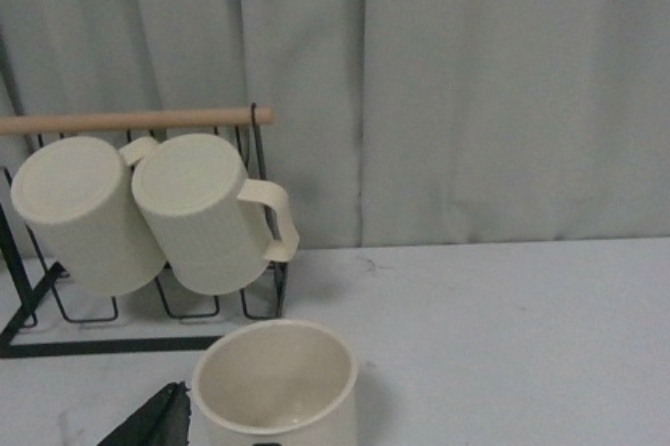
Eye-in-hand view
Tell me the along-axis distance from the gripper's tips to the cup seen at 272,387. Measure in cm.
24.7
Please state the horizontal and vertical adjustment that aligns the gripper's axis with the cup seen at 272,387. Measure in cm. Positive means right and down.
[-7.5, +22.9]
